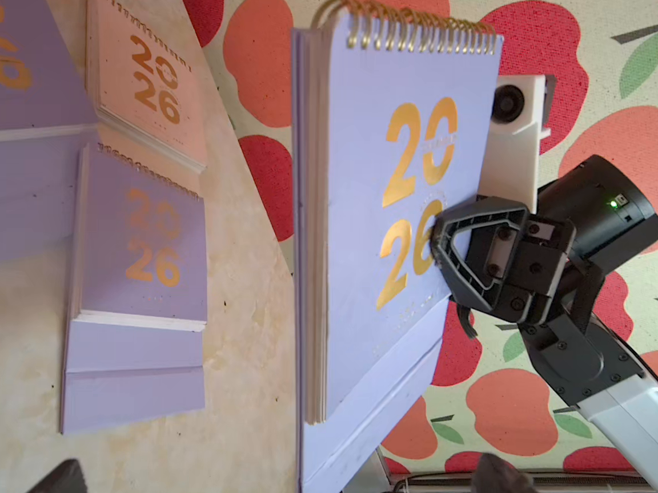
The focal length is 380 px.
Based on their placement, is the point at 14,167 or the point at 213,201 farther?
the point at 213,201

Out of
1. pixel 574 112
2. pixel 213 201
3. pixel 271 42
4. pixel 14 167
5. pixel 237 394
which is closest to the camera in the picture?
pixel 14 167

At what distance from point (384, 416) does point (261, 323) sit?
1.049 feet

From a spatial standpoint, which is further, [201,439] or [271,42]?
[271,42]

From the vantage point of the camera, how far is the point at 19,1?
273mm

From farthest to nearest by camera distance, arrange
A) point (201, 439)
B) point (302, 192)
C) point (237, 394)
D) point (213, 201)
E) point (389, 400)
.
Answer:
point (213, 201) → point (237, 394) → point (201, 439) → point (389, 400) → point (302, 192)

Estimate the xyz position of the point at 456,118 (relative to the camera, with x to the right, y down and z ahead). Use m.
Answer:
(0.054, -0.052, 0.180)

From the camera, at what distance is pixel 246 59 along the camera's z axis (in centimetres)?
62.0

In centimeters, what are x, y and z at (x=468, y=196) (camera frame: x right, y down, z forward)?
(7.3, -2.5, 22.3)

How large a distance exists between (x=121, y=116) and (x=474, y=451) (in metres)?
0.81

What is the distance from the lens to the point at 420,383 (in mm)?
265

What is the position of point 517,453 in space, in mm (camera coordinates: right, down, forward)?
(343, 363, 763)

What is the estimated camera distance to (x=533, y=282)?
240 millimetres

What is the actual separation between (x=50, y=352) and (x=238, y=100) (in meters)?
0.51

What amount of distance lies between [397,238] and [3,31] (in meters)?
0.32

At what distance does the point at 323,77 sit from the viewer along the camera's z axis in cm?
10.1

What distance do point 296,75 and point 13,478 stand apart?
27.3 cm

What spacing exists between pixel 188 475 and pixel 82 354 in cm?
15.1

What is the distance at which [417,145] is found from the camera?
0.16 metres

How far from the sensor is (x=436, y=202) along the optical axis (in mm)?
190

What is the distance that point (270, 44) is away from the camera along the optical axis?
60.4 cm

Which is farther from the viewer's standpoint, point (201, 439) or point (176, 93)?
point (176, 93)

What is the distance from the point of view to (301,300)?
13.3cm
